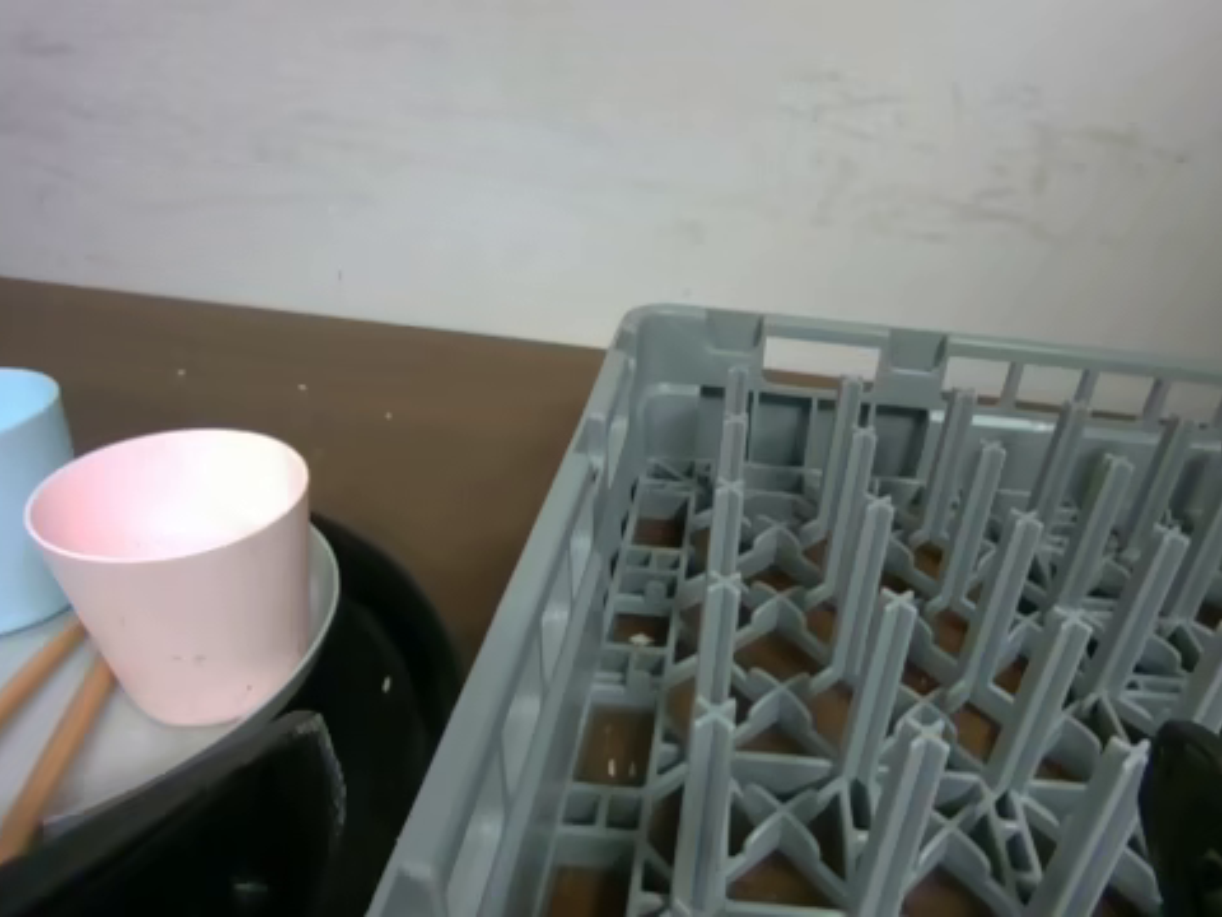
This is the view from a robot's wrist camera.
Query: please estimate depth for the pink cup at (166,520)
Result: 0.293 m
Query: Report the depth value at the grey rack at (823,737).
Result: 0.300 m
